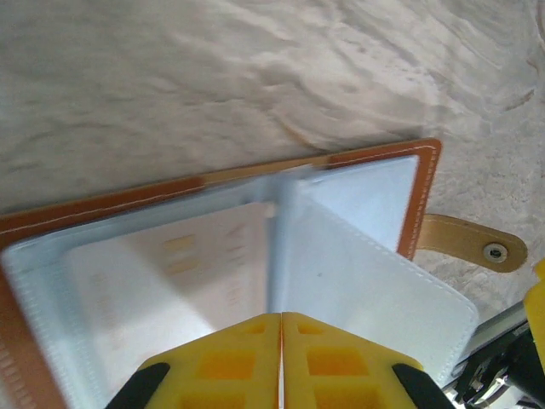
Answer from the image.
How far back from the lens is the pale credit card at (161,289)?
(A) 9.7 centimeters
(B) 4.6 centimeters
(A) 9.7 centimeters

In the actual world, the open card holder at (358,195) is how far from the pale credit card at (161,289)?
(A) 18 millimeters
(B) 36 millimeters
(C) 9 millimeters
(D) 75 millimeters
(D) 75 millimeters

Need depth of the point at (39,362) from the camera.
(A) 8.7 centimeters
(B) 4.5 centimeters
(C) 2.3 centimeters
(A) 8.7 centimeters

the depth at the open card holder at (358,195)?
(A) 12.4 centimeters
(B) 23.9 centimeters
(A) 12.4 centimeters

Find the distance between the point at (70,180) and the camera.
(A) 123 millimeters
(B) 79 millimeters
(B) 79 millimeters

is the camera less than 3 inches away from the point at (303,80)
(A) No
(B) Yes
(A) No

